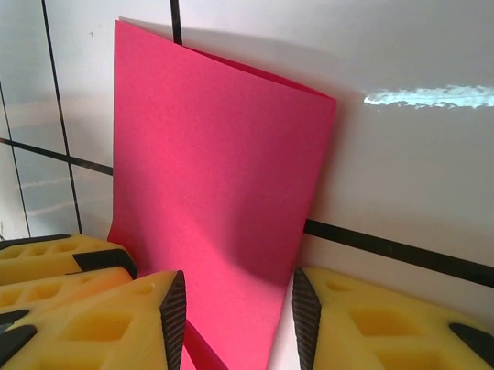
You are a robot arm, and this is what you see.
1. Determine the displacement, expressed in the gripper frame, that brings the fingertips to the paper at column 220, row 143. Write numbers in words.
left by one centimetre, up by three centimetres and forward by two centimetres
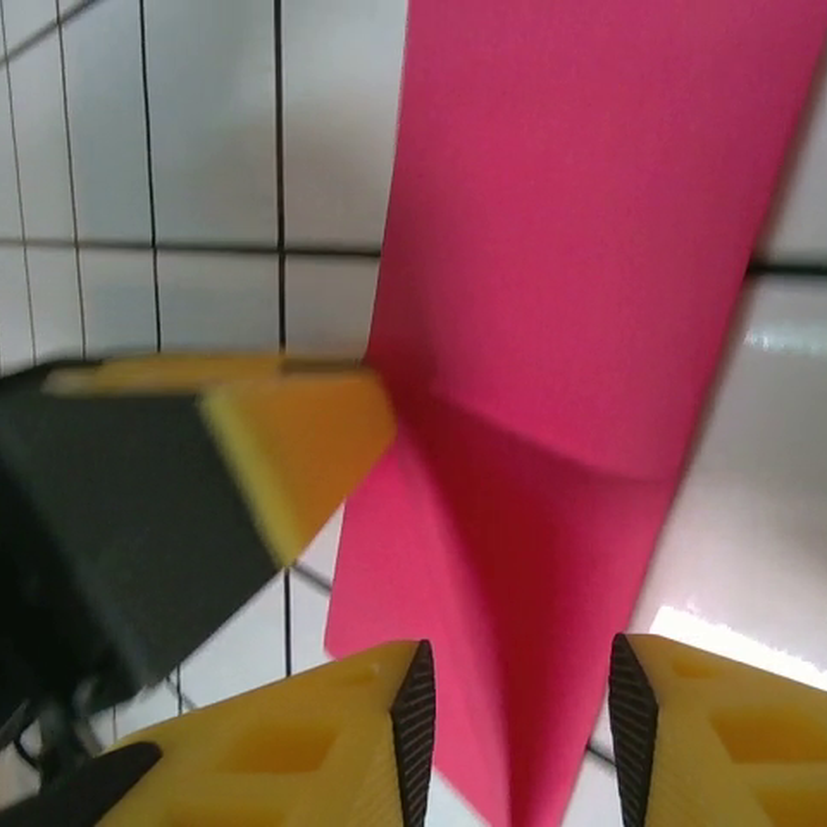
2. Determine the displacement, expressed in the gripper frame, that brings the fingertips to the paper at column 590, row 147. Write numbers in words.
right by one centimetre, up by six centimetres and forward by seven centimetres
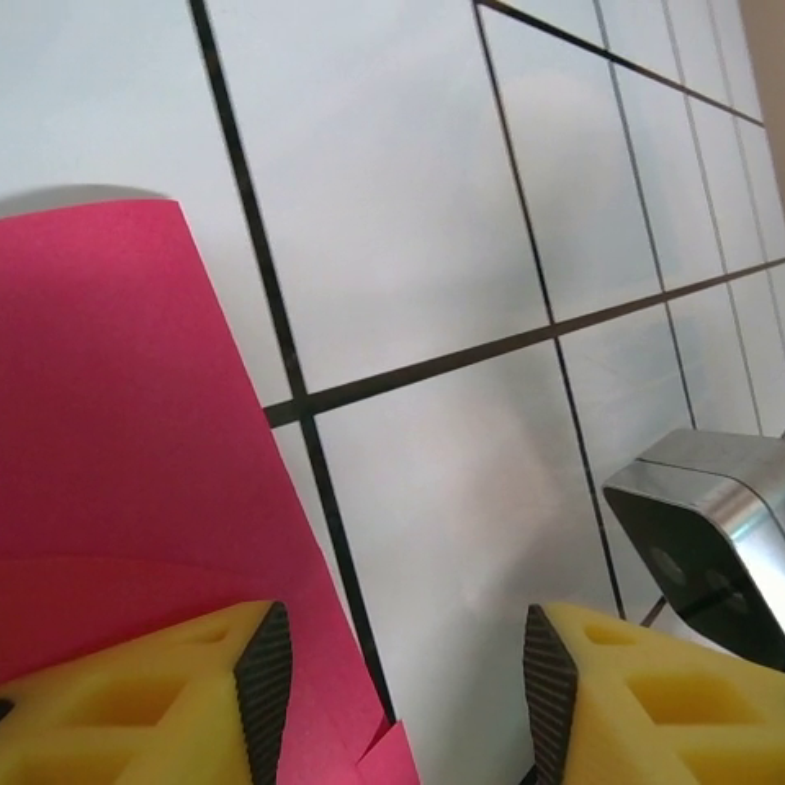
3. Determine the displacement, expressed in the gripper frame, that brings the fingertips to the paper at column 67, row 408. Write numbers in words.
left by five centimetres, up by three centimetres and forward by one centimetre
